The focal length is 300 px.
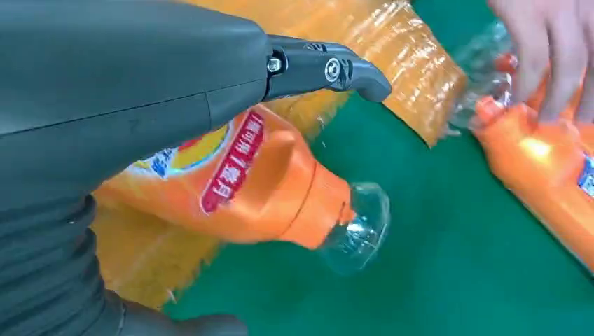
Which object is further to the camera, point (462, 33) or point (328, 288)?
point (462, 33)

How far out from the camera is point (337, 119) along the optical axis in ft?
0.789

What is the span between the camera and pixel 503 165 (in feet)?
0.844

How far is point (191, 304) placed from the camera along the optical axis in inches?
6.97

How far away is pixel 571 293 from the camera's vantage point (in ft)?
0.894

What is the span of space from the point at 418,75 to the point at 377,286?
18.3 cm

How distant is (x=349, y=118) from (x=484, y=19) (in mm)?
221

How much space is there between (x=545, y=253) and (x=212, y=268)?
0.298 m

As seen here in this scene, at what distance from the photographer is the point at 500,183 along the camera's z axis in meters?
0.281

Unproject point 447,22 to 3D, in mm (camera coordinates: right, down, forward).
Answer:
(151, -153, 307)

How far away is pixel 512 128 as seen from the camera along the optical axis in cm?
24.5

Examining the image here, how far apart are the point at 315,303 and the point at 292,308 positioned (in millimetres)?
16

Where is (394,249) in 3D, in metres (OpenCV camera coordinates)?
(0.070, 0.060, 0.227)

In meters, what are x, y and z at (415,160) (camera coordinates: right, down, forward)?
(0.097, -0.008, 0.256)

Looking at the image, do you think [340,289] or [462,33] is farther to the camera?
[462,33]

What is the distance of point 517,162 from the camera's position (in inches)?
9.83

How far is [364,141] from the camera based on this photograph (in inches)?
9.61

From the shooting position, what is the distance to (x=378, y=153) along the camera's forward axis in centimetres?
24.5

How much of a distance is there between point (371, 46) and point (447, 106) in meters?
0.087

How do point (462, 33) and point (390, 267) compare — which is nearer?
point (390, 267)

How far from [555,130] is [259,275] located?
258 millimetres
